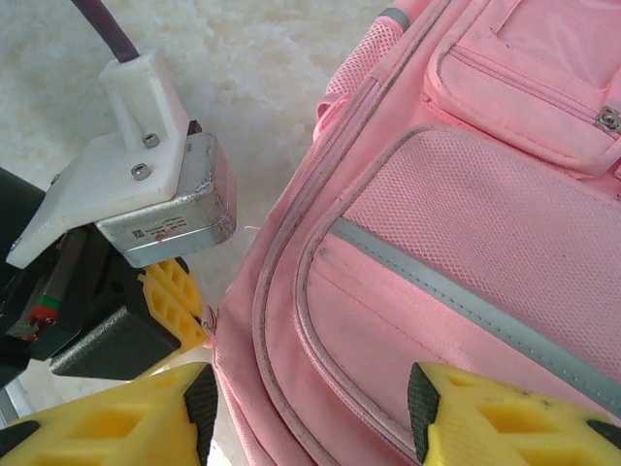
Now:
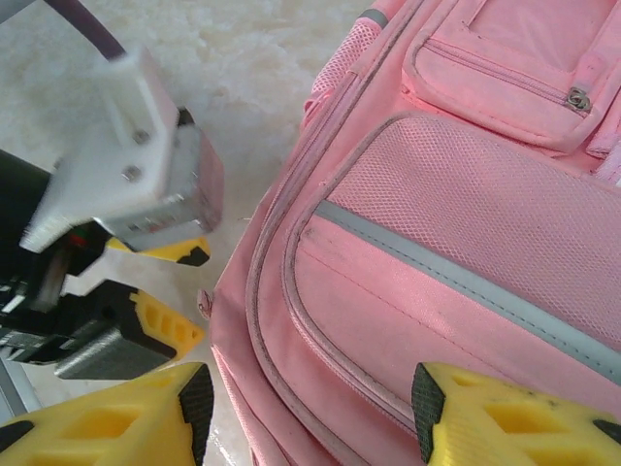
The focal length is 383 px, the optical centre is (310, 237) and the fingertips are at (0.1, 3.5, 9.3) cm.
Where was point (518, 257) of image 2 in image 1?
[542, 289]
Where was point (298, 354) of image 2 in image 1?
[307, 381]
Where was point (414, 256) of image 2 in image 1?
[436, 286]
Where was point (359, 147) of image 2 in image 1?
[378, 160]
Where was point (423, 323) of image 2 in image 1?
[443, 359]
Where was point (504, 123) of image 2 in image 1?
[530, 142]
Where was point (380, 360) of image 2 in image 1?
[396, 396]
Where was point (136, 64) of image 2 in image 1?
[149, 66]
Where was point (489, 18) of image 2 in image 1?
[519, 26]
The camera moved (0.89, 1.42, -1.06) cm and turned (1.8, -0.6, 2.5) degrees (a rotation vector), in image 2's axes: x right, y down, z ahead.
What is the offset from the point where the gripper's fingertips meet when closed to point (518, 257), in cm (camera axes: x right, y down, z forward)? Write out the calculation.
In image 1: (542, 289)
Lens distortion: small
With the camera's turn undone = (542, 289) rotated by (-1.8, 0.6, -2.5) degrees = (551, 291)
Parallax in y = 291 - 257 = 34 px
Pixels from centre = 291 - 237 = 54 px
Depth = (focal length * move down - pixels from centre * move ahead) / parallax = (383 * 1.42 - 54 * (-1.06)) / 34 = (543.86 - (-57.24)) / 34 = 601.1 / 34 = 17.7 cm
Right of the camera = (x - centre x) * depth / focal length = (518 - 310) * 17.7 / 383 = 9.6 cm
Down from the camera = (y - centre y) * depth / focal length = (257 - 237) * 17.7 / 383 = 0.9 cm
From the fingertips = (right, down, depth) - fingertips = (9.6, 0.9, 17.7) - (0.1, 3.5, 9.3) = (9.5, -2.6, 8.4) cm
Is that point where the fingertips would close? no
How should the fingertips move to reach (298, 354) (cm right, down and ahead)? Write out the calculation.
In image 1: (307, 381)
Lens distortion: small
With the camera's turn undone = (307, 381) rotated by (-1.8, 0.6, -2.5) degrees = (318, 395)
Parallax in y = 395 - 354 = 41 px
Pixels from centre = 395 - 237 = 158 px
Depth = (focal length * move down - pixels from centre * move ahead) / parallax = (383 * 1.42 - 158 * (-1.06)) / 41 = (543.86 - (-167.48)) / 41 = 711.34 / 41 = 17.3 cm
Right of the camera = (x - centre x) * depth / focal length = (298 - 310) * 17.3 / 383 = -0.5 cm
Down from the camera = (y - centre y) * depth / focal length = (354 - 237) * 17.3 / 383 = 5.3 cm
From the fingertips = (right, down, depth) - fingertips = (-0.5, 5.3, 17.3) - (0.1, 3.5, 9.3) = (-0.6, 1.8, 8.0) cm
Is that point where the fingertips would close? no
